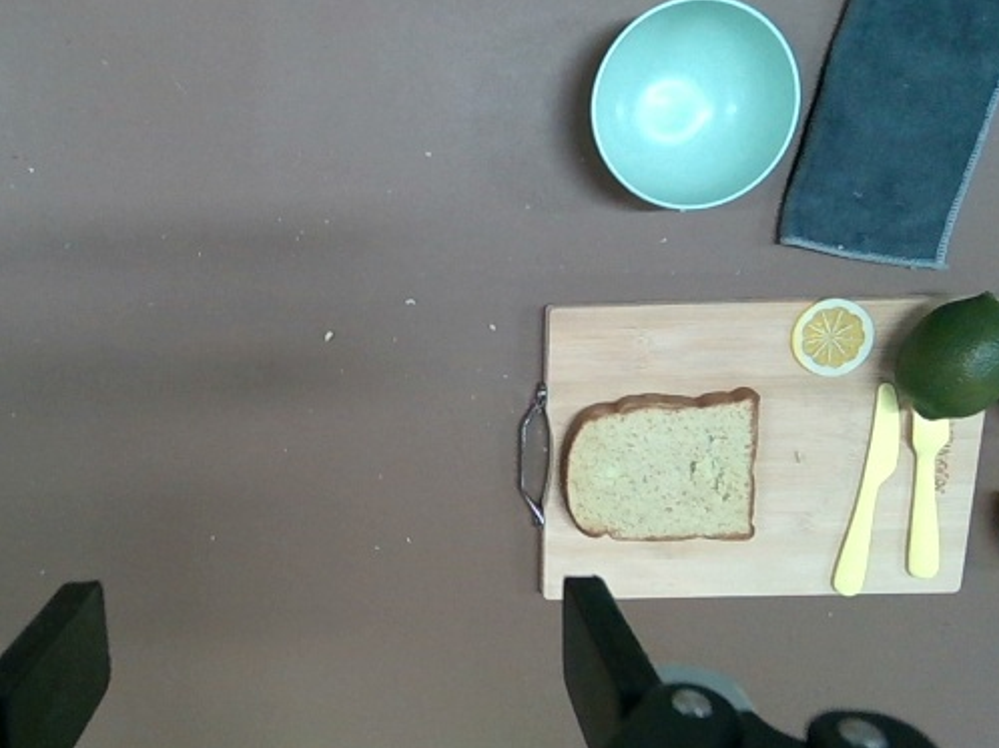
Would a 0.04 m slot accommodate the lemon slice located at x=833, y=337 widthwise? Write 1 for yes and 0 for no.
0
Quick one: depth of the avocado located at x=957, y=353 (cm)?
In camera coordinates, the avocado located at x=957, y=353 has a depth of 50.8 cm.
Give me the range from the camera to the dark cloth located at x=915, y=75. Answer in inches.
From where the picture was taken, the dark cloth located at x=915, y=75 is about 21.0 in away.
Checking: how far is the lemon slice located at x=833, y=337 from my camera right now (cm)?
The lemon slice located at x=833, y=337 sits 56.2 cm from the camera.
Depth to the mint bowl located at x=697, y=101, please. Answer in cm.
From the lens, the mint bowl located at x=697, y=101 is about 53.1 cm away.
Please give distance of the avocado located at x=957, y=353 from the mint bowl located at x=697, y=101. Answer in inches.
Between the avocado located at x=957, y=353 and the mint bowl located at x=697, y=101, the distance is 9.4 in.
